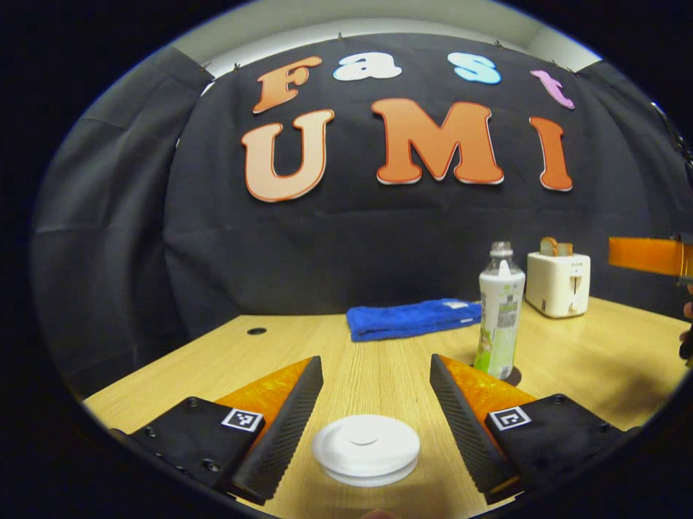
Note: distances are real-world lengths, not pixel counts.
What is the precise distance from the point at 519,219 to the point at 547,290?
0.263m

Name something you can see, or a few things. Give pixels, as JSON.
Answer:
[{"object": "round white teacup lid", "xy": [365, 448]}]

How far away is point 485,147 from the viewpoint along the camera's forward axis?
0.509 meters

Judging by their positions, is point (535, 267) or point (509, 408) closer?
point (509, 408)

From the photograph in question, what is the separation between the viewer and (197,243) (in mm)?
652

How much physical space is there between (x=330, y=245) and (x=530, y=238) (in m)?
0.594

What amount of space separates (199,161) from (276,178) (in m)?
0.344

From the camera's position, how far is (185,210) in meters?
0.633

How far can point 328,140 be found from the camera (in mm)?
590

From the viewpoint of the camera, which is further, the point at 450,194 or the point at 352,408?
the point at 450,194

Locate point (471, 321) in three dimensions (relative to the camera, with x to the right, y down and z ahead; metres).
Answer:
(0.298, 0.171, 0.482)

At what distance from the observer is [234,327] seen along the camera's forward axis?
0.612 metres

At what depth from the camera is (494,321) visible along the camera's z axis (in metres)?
0.234

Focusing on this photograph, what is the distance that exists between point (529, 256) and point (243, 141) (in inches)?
38.32

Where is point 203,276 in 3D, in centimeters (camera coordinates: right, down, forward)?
(-48.9, 6.1, 67.3)

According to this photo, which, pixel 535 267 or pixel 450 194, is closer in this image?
pixel 535 267

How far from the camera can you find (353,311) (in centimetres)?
60.8

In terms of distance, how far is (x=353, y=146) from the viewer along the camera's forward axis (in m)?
0.586
